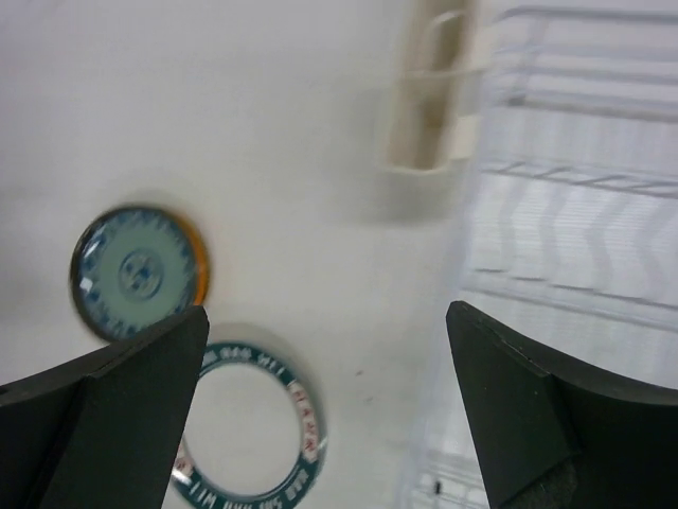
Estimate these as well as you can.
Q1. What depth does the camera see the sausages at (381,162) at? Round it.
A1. sausages not found

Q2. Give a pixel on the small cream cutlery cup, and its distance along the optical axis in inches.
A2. (428,95), 11 in

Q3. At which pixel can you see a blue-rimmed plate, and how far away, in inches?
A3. (249,436), 17 in

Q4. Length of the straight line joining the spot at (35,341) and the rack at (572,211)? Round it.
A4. 24 in

